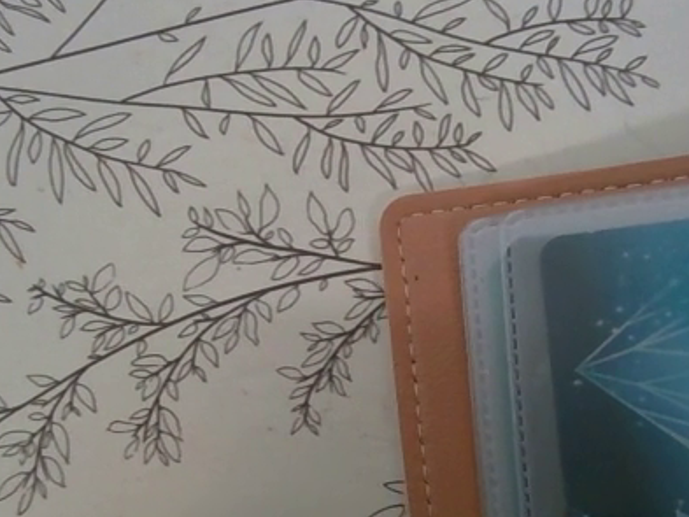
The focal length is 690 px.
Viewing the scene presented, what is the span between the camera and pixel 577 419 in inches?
3.62

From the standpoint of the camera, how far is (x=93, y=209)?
11.0cm

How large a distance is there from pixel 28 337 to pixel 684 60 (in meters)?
0.110

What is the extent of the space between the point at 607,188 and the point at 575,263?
16 mm

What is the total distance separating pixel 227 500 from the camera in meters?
0.103

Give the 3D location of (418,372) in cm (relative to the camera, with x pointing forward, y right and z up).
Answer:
(10.3, 1.1, -1.7)

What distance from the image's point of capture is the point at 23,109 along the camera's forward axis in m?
0.112

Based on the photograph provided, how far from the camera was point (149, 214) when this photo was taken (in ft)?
0.358

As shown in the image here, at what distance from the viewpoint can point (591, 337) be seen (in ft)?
0.302

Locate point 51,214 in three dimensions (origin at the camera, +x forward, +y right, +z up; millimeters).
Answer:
(110, -47, 7)

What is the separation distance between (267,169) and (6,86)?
0.148 feet

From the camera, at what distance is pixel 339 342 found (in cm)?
10.5

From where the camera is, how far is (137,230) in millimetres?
109

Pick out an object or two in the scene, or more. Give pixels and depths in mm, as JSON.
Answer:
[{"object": "cream tablecloth", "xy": [141, 155], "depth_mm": 110}, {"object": "teal credit card", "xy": [665, 400], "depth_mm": 90}, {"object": "card holder", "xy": [419, 419], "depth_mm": 102}]

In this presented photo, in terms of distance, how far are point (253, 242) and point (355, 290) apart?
17 mm
